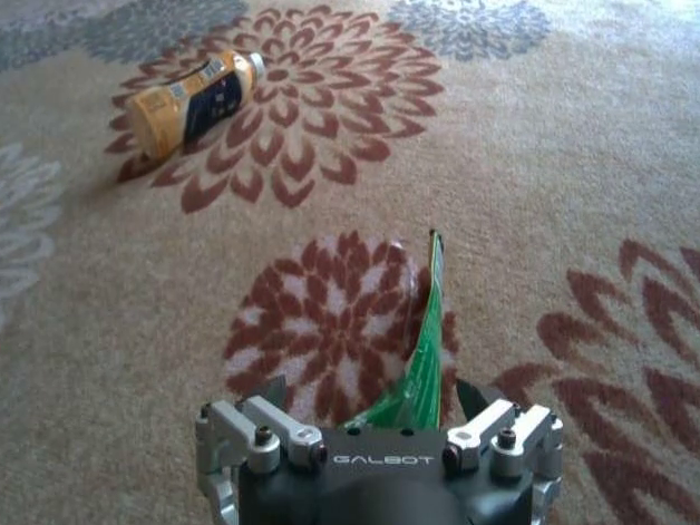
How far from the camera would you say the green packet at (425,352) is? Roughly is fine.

10 in

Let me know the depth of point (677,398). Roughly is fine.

11 in

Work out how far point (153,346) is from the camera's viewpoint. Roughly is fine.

13 in

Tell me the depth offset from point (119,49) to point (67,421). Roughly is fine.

-18 in

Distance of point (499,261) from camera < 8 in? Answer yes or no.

No

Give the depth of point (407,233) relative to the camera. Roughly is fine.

16 in

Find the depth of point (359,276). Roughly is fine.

15 in

